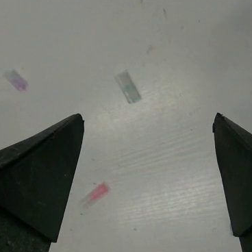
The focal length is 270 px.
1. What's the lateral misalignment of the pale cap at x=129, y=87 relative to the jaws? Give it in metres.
Left by 0.031 metres.
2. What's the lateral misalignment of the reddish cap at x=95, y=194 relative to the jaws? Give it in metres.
Left by 0.077 metres.
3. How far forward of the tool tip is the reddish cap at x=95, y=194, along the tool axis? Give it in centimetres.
3.8 centimetres.
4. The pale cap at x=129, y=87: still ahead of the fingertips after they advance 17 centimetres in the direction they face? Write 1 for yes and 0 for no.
0
